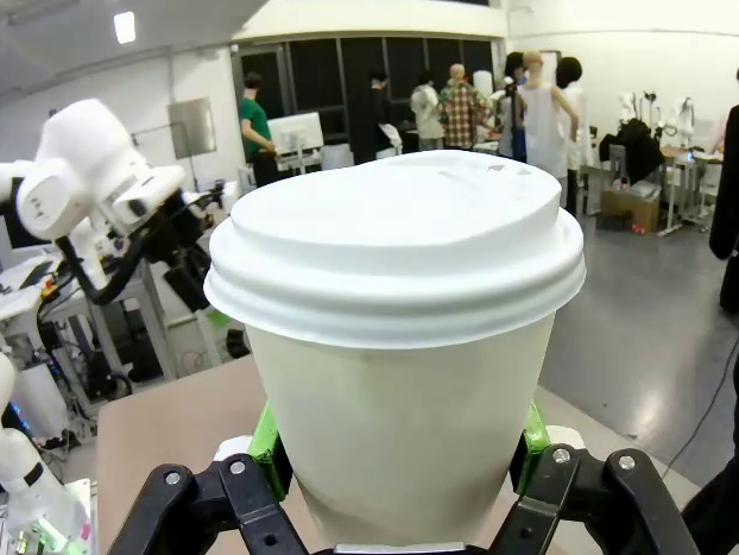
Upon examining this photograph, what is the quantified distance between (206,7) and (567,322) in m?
4.278

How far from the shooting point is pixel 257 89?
406.3 centimetres

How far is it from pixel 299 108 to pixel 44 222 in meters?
6.284

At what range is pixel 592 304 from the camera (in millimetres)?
2768

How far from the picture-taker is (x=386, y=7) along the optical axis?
596.8cm

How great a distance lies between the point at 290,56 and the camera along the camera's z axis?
19.098 feet

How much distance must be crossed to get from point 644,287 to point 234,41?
5.931 metres

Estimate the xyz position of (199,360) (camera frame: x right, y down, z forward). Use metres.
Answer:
(-1.089, 0.527, 2.590)

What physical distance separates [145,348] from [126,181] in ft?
7.269

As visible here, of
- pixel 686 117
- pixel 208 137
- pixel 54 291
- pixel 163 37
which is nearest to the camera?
pixel 54 291

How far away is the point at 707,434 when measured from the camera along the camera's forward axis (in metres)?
1.492

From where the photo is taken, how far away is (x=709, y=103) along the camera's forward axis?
3549 millimetres

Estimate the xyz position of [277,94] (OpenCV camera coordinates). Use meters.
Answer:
(-1.366, -2.711, 5.945)

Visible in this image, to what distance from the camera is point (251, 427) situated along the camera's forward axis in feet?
2.468

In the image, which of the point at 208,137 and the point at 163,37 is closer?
the point at 163,37

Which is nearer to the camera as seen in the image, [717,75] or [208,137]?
[717,75]

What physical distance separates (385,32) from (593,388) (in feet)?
20.058

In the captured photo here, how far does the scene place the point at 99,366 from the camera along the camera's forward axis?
2.110 metres

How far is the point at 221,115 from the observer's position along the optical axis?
5.739m

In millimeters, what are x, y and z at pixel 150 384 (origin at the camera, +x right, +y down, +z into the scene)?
(-1250, 603, 2202)

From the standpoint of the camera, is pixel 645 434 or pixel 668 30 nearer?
pixel 645 434

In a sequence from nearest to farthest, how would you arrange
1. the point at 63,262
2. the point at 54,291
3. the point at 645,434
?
the point at 645,434, the point at 54,291, the point at 63,262

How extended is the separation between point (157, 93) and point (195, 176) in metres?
1.354
